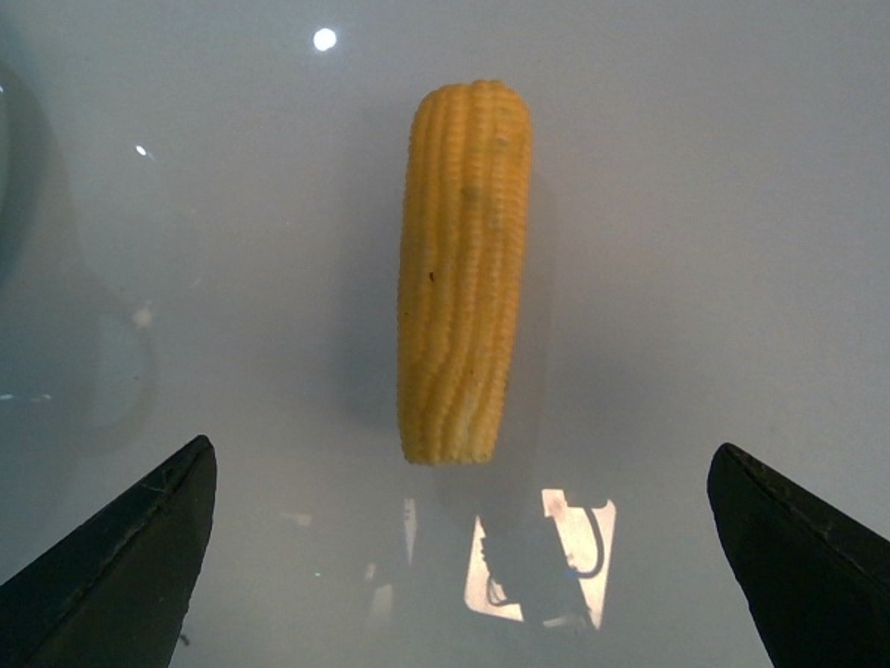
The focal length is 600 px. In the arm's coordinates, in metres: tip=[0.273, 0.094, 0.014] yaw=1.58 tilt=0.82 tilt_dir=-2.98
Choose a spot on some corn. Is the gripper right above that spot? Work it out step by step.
Corn: at (469, 146)
Where the gripper would land: (485, 485)
Gap right in the picture ≈ -0.002 m
Gap up in the picture ≈ 0.115 m
Picture right, in the arm's axes = (cos(yaw), sin(yaw)) = (cos(1.58), sin(1.58)) = (-0.009, 1.000)
Picture up, in the arm's axes = (-sin(yaw), cos(yaw)) = (-1.000, -0.009)
Move = gap right × picture right + gap up × picture up = -0.002 × (-0.009, 1.000) + 0.115 × (-1.000, -0.009) = (-0.115, -0.003) m
Goal = tip + move = (0.273, 0.094) + (-0.115, -0.003) = (0.158, 0.091) m
Length of the move = √((-0.115)² + (-0.003)²) = 0.115 m
Lined up (within 0.02 m)? 0.115 ≥ 0.02, so no
